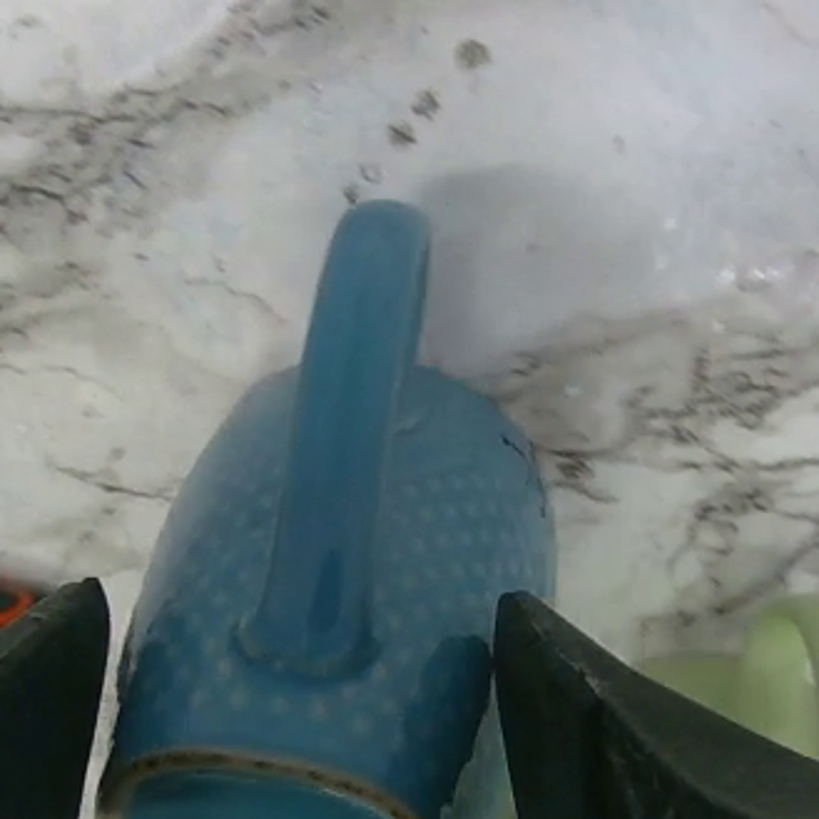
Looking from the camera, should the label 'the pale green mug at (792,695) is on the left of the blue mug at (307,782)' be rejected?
yes
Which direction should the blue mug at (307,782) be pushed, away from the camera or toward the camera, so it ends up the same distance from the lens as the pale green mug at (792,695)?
away from the camera
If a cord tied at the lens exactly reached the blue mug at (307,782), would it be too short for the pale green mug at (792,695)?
yes
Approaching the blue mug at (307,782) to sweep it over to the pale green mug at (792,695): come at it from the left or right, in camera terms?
left
